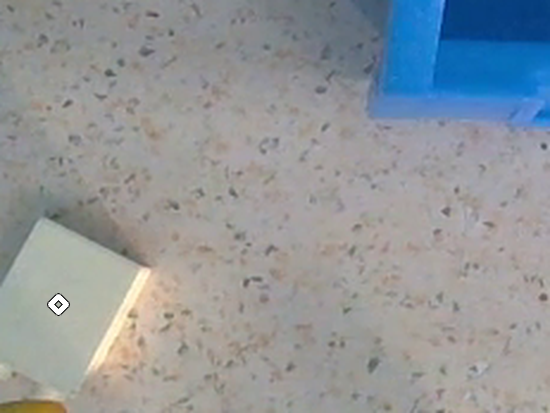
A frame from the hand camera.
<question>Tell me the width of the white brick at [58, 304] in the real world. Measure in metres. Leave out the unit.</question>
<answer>0.034</answer>
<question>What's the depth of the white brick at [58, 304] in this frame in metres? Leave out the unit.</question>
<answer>0.245</answer>
